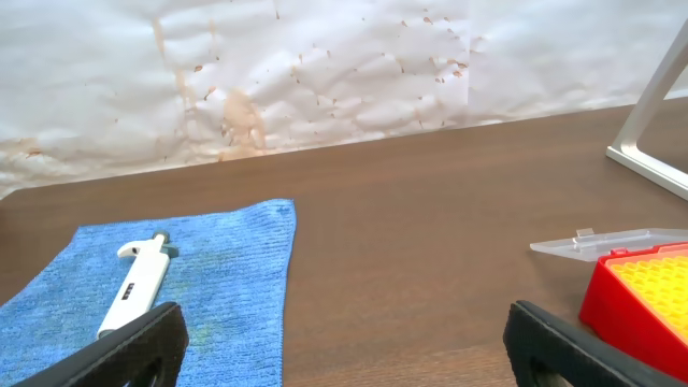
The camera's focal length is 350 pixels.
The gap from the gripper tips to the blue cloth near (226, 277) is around 28.8 cm.
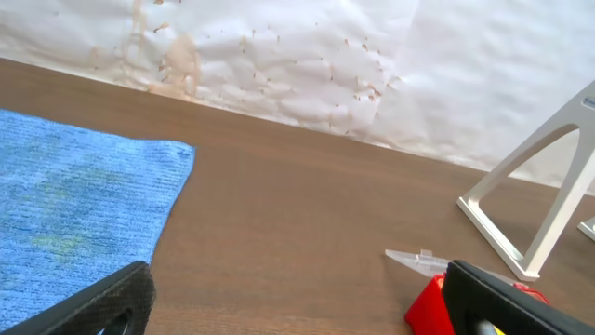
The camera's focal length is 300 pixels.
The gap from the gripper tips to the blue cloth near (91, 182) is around 31.7 cm.
